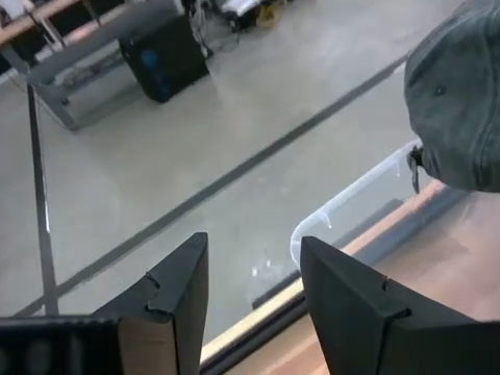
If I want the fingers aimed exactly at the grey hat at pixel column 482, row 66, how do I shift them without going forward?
The offset is 17.1 centimetres right and 5.8 centimetres up.
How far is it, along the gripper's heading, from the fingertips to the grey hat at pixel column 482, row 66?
It's 15.8 centimetres.
